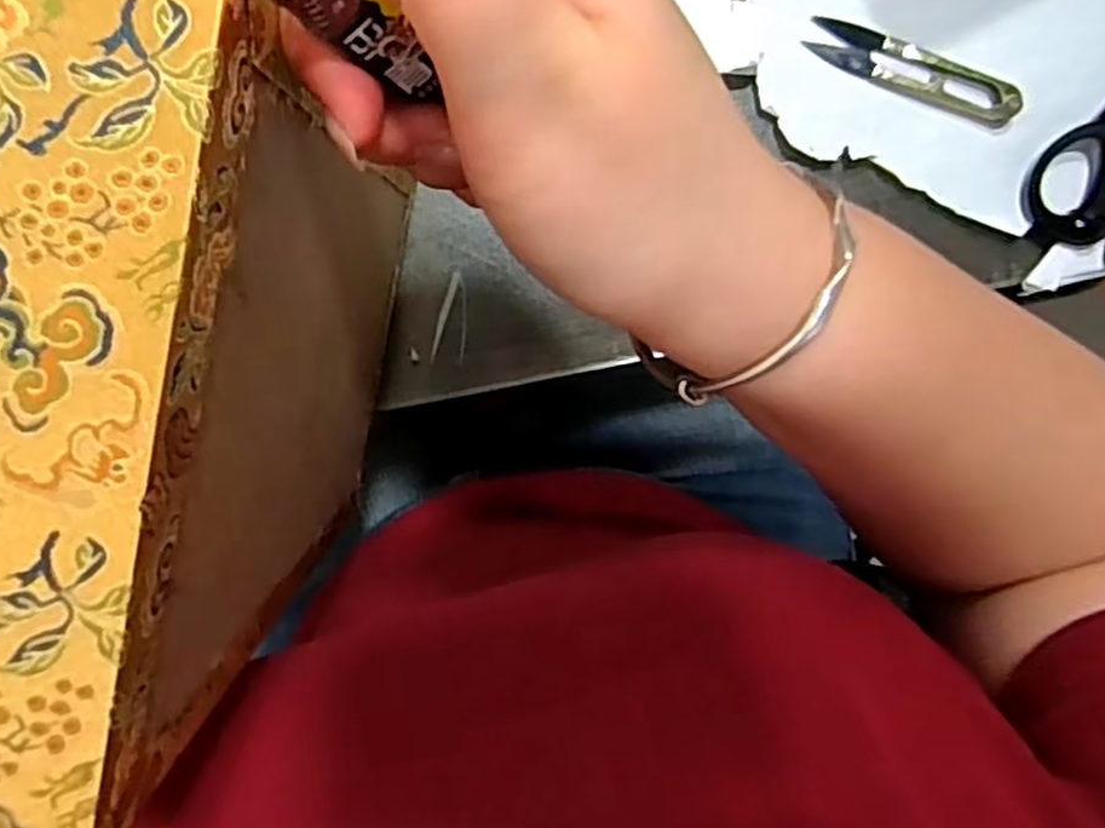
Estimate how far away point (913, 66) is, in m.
0.394
